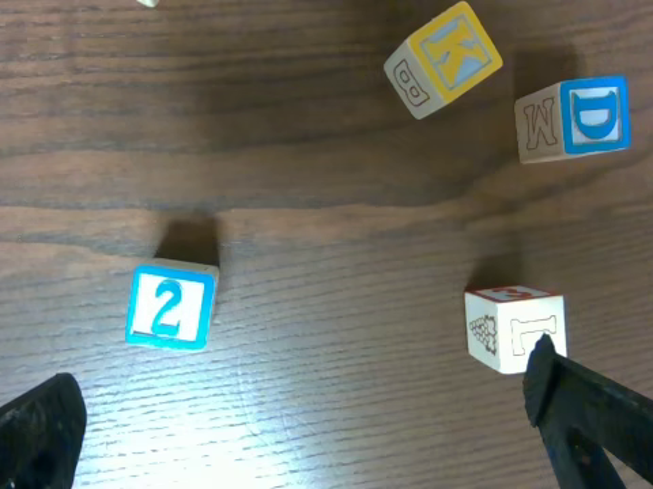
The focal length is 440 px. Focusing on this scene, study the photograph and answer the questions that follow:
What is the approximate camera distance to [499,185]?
214mm

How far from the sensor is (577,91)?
0.185 m

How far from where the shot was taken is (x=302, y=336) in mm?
200

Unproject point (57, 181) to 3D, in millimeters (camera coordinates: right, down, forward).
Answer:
(-113, -26, 176)

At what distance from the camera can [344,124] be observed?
0.650ft

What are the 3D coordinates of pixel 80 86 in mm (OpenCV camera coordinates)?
(-102, -66, 176)

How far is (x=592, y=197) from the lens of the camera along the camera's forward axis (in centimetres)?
22.4

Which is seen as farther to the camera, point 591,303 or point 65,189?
point 591,303

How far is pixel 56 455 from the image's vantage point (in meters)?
0.081

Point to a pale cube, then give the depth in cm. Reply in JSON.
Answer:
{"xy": [504, 326], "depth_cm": 18.5}

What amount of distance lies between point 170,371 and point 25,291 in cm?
7.0

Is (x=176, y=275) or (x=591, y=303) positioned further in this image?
(x=591, y=303)

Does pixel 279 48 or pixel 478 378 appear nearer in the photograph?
pixel 279 48

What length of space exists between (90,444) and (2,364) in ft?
0.167

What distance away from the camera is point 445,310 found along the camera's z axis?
0.212 metres

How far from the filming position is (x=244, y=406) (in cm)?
19.6

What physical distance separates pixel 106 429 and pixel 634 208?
271 mm

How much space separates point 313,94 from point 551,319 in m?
0.139
